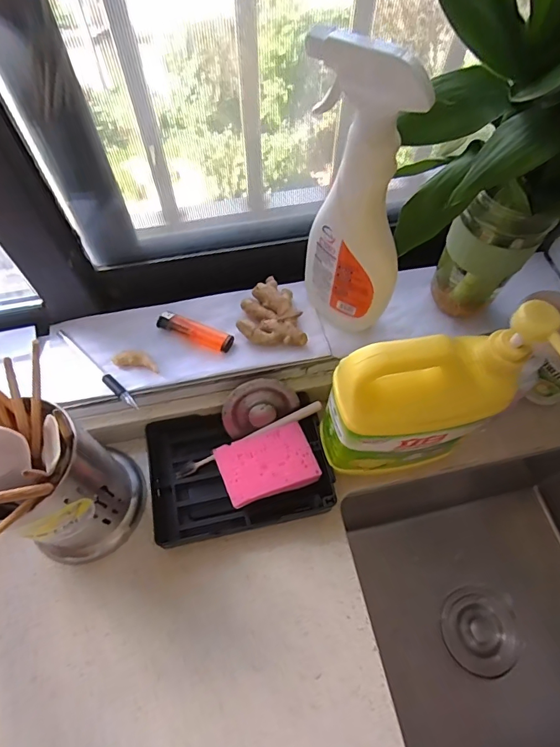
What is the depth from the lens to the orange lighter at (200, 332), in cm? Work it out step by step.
Edges: (158, 318), (231, 346)
True span across the view ~ 8.6 cm
Span in pixels = sqrt((231 - 158)**2 + (346 - 318)**2) = 78 px
Focal length ~ 440 px
Distance from the camera = focal length * true span / span in pixels = 440 * 8.6 / 78 = 48.5 cm
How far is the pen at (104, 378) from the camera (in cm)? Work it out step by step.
Edges: (61, 330), (135, 409)
True span across the view ~ 11.1 cm
Span in pixels = sqrt((135 - 61)**2 + (409 - 330)**2) = 108 px
Distance from the camera = focal length * true span / span in pixels = 440 * 11.1 / 108 = 45.2 cm
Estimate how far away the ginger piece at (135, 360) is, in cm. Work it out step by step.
Edges: (112, 360), (156, 365)
True span across the view ~ 4.7 cm
Span in pixels = sqrt((156 - 112)**2 + (365 - 360)**2) = 44 px
Distance from the camera = focal length * true span / span in pixels = 440 * 4.7 / 44 = 47.0 cm
